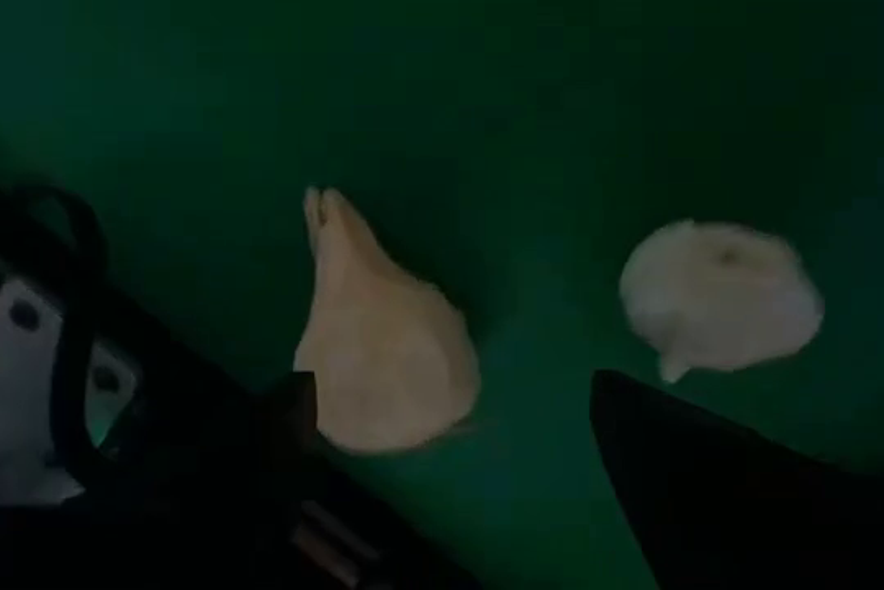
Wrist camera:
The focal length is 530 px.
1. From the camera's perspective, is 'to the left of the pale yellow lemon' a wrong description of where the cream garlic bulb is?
no
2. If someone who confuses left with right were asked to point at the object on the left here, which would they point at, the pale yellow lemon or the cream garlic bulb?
the pale yellow lemon
